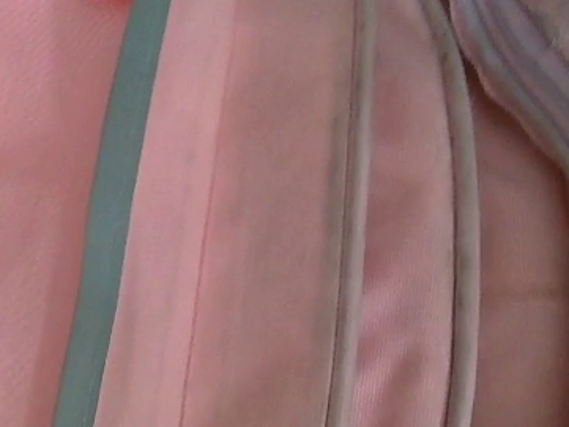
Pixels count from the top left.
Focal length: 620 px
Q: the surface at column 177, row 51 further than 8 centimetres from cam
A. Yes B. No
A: A. Yes
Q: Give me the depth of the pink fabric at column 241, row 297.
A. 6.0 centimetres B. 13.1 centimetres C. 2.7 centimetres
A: B. 13.1 centimetres
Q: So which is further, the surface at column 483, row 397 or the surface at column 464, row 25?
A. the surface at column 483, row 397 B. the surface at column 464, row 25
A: B. the surface at column 464, row 25
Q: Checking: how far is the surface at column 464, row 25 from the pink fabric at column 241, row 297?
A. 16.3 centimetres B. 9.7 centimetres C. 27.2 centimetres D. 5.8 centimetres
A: B. 9.7 centimetres
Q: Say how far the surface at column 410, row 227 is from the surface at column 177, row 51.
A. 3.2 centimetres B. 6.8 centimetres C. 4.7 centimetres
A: B. 6.8 centimetres
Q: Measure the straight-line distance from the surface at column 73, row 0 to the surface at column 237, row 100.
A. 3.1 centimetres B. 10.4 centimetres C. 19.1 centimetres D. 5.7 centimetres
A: D. 5.7 centimetres
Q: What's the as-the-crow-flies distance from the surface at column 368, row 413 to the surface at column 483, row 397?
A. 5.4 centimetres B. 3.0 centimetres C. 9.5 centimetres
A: B. 3.0 centimetres
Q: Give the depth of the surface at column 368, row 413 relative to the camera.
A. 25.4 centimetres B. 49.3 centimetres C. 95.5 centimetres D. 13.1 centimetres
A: D. 13.1 centimetres
